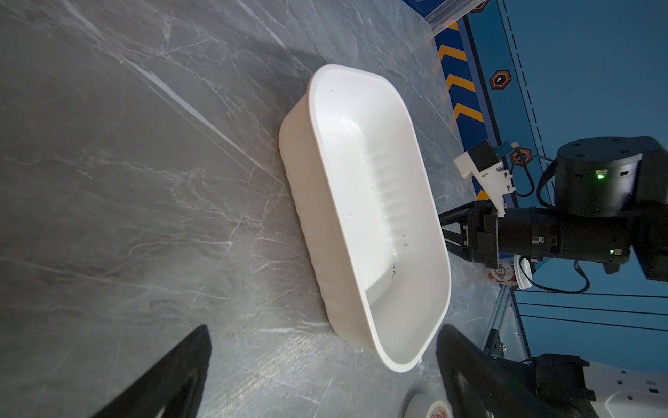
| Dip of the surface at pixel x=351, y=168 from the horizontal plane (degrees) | 1 |
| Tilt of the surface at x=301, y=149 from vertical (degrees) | 11 |
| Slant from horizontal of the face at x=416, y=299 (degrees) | 79 |
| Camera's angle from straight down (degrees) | 45 |
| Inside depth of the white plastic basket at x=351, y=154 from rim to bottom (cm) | 6.5 |
